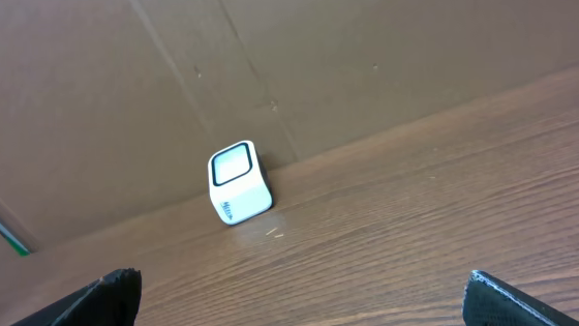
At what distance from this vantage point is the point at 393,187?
44.9cm

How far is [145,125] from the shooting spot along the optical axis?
27.45 inches

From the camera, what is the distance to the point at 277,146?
26.35 inches

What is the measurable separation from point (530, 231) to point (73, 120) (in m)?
0.812

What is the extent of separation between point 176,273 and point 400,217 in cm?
33.4

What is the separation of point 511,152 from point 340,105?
0.289 m

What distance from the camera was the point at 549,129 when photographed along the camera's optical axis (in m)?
0.408

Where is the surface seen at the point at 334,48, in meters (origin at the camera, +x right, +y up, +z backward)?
(0.076, 0.193, -0.564)

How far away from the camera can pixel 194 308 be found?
41.1cm

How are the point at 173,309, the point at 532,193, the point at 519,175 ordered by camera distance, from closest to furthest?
the point at 532,193
the point at 519,175
the point at 173,309

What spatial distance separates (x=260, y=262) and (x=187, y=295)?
105mm

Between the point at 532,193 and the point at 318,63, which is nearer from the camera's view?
the point at 532,193

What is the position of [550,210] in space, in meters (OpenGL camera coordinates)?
(0.246, -0.045, -0.305)

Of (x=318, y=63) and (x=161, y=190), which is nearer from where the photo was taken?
(x=318, y=63)

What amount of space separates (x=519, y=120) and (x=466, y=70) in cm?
13.2

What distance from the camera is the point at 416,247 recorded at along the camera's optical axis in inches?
13.38

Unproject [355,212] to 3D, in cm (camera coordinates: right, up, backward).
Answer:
(8.7, -6.5, -43.9)

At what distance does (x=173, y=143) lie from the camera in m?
0.705

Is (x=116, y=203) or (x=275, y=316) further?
(x=116, y=203)

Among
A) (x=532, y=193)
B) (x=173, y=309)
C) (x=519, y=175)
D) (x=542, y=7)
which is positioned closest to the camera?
(x=532, y=193)

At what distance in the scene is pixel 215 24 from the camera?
1.892 ft

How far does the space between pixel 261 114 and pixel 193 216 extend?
0.777 feet

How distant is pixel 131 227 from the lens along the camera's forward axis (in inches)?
29.61
